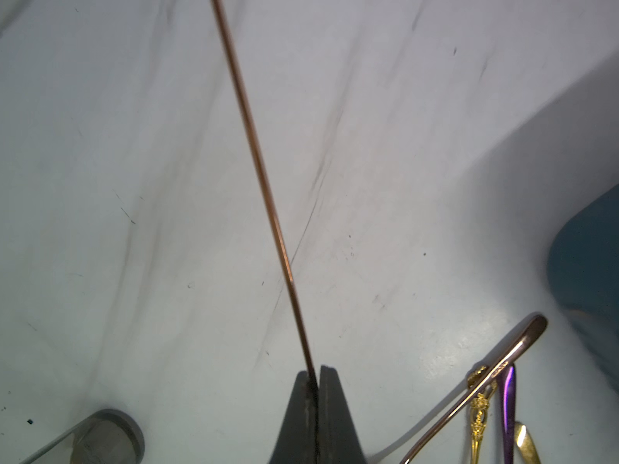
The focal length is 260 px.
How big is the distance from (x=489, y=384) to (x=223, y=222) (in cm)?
22.3

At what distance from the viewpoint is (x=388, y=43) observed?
0.173m

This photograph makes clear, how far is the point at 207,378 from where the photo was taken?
0.214 meters

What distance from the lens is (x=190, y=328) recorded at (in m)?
0.211

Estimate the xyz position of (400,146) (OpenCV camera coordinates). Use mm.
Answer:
(63, -55, 179)

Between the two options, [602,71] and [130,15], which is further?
[130,15]

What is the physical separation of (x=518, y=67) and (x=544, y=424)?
23.5 cm

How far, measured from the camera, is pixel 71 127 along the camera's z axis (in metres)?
0.206

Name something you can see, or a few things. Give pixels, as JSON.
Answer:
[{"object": "copper spoon", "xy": [262, 181]}]

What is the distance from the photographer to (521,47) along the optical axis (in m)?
0.164

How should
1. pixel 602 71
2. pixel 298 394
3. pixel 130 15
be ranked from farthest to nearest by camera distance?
pixel 130 15 > pixel 602 71 > pixel 298 394

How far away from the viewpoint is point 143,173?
0.203 meters

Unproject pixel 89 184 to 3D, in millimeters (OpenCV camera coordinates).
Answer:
(-174, -35, 209)

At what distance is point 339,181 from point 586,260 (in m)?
0.149

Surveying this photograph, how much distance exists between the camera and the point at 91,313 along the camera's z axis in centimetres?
22.0

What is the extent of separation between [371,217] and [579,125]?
141 mm

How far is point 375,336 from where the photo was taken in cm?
19.5
